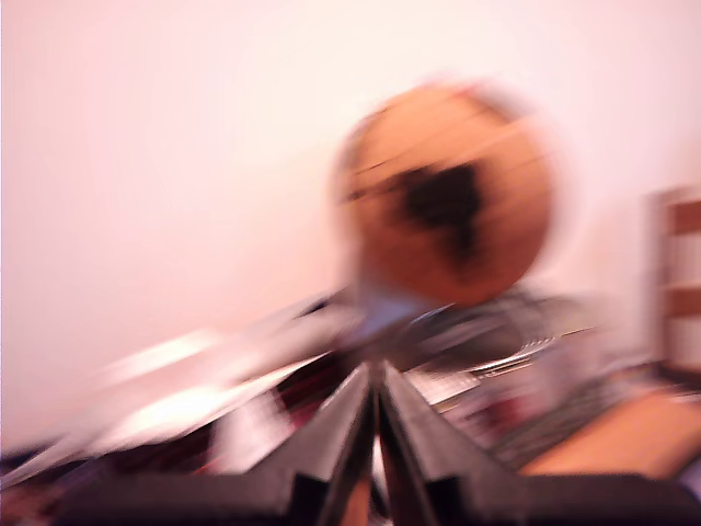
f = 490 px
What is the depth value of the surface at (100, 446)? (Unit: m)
0.413 m
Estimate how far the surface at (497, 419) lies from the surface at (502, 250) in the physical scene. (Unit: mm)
186 mm
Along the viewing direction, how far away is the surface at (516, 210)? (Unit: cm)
48.0 cm
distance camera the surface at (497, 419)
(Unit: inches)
21.1 in
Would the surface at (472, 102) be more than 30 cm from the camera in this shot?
yes
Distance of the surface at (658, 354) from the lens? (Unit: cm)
84.7 cm
